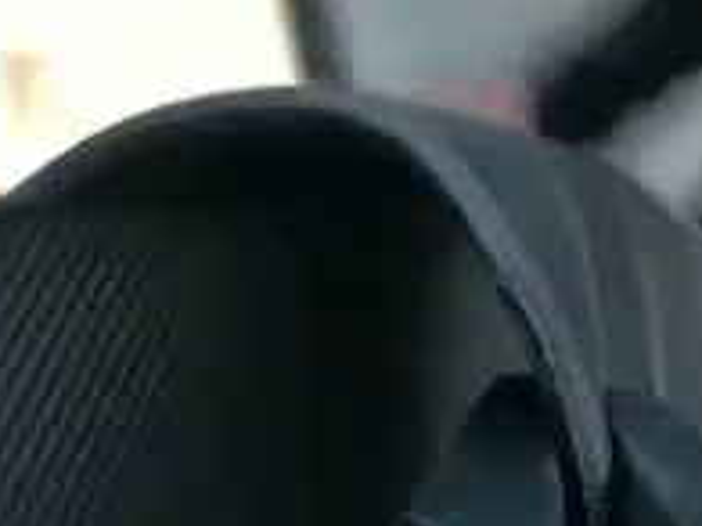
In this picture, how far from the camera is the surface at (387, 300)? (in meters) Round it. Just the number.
0.15
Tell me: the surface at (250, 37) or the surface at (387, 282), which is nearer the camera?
surface at (387, 282)
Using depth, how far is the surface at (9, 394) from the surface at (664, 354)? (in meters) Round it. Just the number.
0.07
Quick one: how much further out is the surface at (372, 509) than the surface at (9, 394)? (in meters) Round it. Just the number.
0.02
